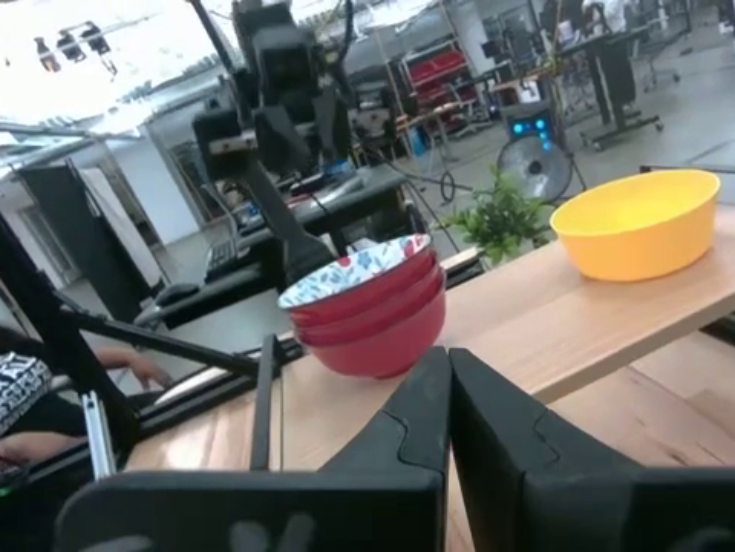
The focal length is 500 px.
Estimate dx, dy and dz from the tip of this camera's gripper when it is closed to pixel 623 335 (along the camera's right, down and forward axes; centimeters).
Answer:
(14.1, 1.7, 18.7)

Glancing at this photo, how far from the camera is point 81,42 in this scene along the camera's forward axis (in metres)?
3.387

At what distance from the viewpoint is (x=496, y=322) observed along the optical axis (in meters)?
0.373

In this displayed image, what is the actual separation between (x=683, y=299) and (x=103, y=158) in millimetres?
3974

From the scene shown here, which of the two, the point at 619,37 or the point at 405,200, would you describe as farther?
the point at 619,37

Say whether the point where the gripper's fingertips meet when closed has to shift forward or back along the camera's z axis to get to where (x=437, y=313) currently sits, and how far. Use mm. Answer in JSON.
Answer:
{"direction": "forward", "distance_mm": 229}

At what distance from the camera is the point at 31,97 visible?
339.6 centimetres

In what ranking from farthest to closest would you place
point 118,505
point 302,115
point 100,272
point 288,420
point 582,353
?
point 100,272 > point 302,115 > point 288,420 > point 582,353 > point 118,505

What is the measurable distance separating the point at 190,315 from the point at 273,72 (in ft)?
3.002

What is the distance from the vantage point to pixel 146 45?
136.84 inches

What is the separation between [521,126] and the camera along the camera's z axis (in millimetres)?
3501

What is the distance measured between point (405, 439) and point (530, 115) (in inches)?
153.33

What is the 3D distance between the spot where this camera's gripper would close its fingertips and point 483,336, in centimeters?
26.4

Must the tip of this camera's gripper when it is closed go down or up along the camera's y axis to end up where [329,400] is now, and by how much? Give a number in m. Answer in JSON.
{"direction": "down", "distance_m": 0.073}

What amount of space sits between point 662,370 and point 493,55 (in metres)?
3.773

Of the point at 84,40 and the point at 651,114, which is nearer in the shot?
the point at 84,40

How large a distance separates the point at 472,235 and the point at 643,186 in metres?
0.385

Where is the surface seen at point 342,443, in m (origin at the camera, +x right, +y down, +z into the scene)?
(-0.015, 0.105, 0.312)

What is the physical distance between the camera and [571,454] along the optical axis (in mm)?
59

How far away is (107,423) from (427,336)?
62.7 centimetres

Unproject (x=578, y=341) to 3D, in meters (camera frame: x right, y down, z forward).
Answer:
(0.136, 0.042, 0.310)

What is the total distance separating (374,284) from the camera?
0.309 metres

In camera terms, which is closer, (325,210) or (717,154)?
(325,210)

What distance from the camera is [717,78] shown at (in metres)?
3.890

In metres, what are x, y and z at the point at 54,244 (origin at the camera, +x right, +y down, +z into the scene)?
(-1.947, -0.195, 3.193)

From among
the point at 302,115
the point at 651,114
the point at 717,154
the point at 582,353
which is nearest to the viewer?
the point at 582,353

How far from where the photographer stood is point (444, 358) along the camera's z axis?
9.8 centimetres
